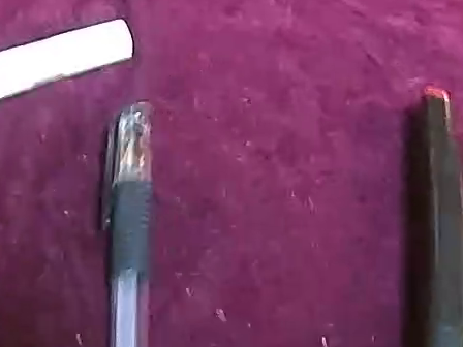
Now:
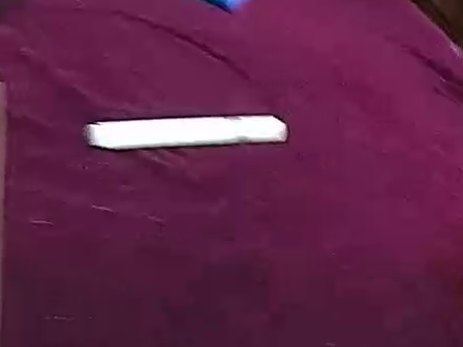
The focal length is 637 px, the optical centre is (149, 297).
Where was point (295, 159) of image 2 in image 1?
[150, 93]
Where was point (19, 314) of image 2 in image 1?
out of view
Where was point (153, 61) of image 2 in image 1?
out of view
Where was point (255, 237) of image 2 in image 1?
[58, 296]
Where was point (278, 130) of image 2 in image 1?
[124, 45]
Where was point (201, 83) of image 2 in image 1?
out of view
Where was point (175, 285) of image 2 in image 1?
out of view
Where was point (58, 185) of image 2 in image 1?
out of view
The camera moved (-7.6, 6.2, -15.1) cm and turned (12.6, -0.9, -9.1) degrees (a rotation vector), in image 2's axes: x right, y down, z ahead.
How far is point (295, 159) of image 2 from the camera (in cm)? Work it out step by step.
In image 1: (150, 93)
Lens distortion: too large to triangulate
Depth ≈ 37.1 cm
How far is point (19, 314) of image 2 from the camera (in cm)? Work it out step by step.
In image 1: out of view, so can't triangulate
Depth ≈ 24.4 cm
